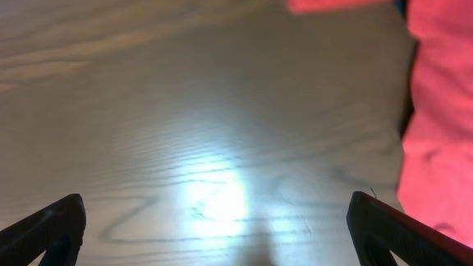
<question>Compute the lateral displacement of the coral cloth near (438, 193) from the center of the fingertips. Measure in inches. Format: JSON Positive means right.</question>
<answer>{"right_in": 8.7}</answer>
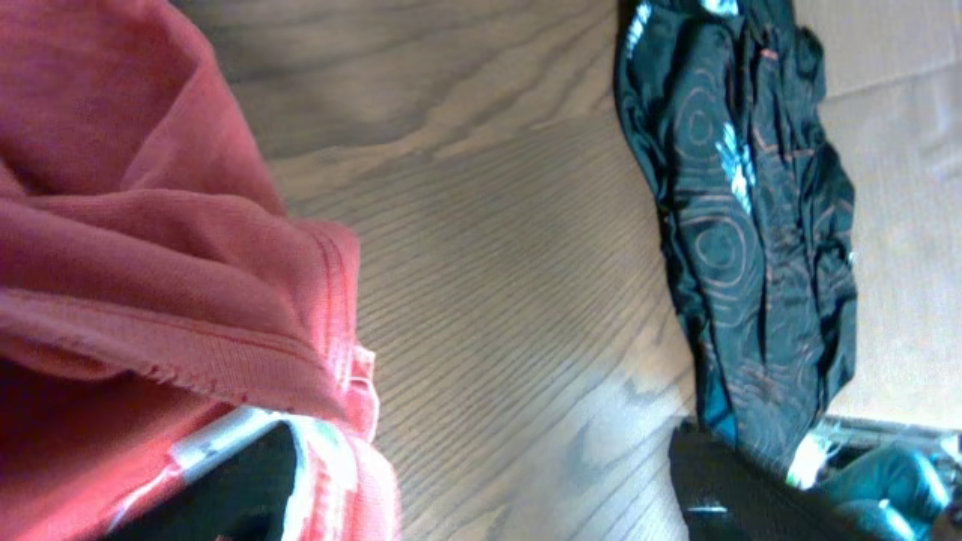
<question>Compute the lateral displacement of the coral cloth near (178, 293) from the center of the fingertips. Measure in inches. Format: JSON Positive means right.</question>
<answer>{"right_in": -2.2}</answer>
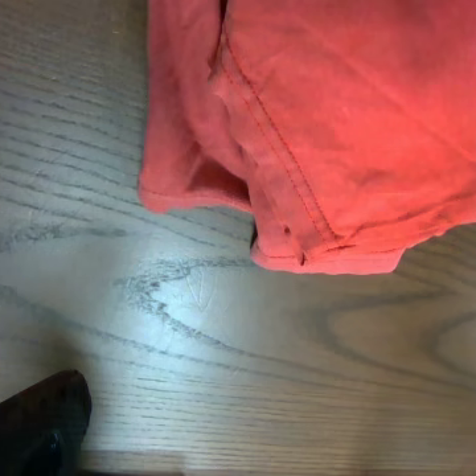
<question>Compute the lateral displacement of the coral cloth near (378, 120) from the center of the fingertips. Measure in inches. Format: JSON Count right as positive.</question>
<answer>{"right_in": 1.5}</answer>
